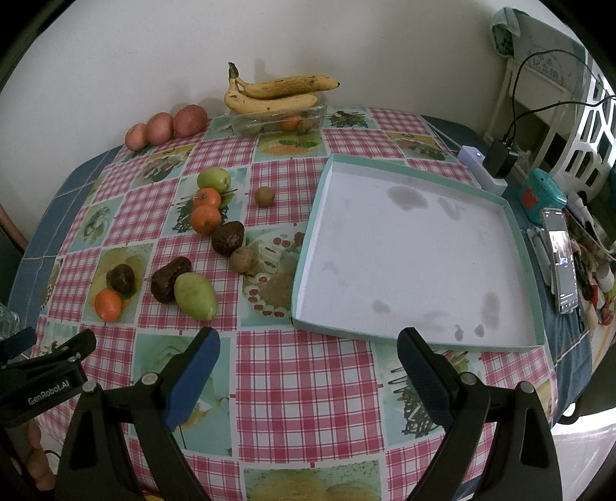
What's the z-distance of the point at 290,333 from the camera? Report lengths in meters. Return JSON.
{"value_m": 0.209}

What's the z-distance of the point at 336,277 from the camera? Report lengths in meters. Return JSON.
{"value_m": 0.235}

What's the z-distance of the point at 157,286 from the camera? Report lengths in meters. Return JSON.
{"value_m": 0.197}

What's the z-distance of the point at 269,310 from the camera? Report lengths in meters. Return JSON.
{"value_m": 0.221}

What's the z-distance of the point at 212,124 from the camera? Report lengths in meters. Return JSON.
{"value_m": 0.445}

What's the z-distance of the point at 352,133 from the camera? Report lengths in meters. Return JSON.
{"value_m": 0.393}

